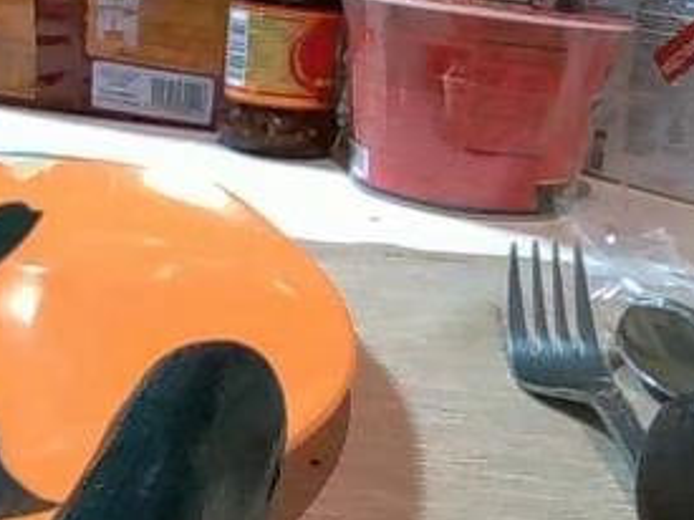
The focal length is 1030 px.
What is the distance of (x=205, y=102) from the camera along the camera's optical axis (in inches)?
22.34

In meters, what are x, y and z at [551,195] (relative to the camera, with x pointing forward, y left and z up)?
(0.454, -0.091, 0.028)

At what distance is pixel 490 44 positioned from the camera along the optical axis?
0.417m

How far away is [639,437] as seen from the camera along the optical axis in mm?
217

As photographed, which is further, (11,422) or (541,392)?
(541,392)

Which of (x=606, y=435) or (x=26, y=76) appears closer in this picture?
(x=606, y=435)

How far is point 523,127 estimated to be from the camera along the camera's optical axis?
431mm

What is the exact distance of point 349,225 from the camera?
1.338 ft

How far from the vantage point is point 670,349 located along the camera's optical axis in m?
0.266

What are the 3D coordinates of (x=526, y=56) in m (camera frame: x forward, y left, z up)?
(0.419, -0.073, 0.082)

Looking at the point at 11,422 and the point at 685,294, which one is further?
the point at 685,294

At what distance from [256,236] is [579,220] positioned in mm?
214

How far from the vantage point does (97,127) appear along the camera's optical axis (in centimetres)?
54.9

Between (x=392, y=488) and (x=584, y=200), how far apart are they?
0.332 m

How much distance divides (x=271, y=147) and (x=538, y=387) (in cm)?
29.9

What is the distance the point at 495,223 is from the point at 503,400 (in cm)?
20.2

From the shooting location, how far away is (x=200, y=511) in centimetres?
7.3

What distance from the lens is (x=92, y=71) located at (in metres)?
0.566

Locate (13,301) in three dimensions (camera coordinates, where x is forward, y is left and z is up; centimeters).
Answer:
(24.9, 8.0, -1.0)

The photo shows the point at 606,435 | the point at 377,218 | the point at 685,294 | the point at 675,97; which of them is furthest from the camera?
the point at 675,97

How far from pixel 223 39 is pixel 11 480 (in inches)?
16.24

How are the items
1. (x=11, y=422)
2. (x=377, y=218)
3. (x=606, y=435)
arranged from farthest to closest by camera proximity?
(x=377, y=218) > (x=606, y=435) > (x=11, y=422)
